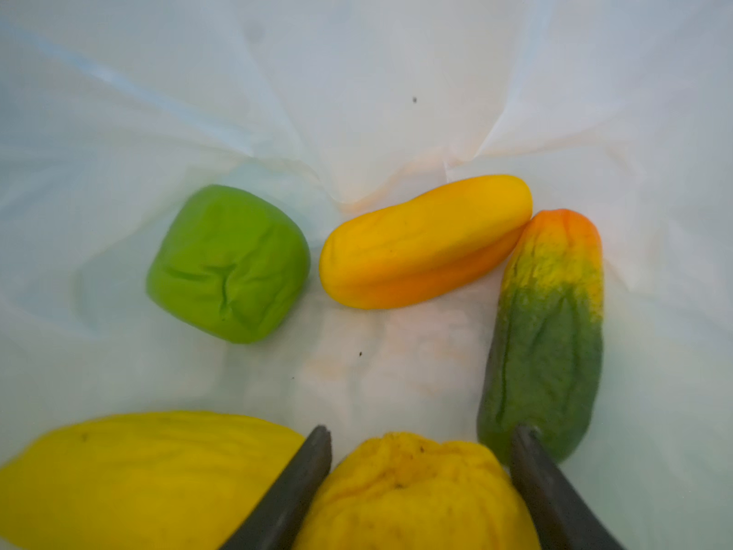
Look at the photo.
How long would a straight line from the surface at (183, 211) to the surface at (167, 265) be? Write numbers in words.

Three centimetres.

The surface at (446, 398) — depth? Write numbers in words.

Fifteen centimetres.

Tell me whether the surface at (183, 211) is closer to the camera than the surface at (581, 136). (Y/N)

Y.

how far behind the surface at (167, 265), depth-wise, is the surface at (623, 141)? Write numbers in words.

Four centimetres.

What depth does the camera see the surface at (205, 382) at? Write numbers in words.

Twenty centimetres.

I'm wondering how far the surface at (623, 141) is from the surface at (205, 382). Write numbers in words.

Thirty-three centimetres.

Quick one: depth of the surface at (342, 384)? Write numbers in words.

Seventeen centimetres.

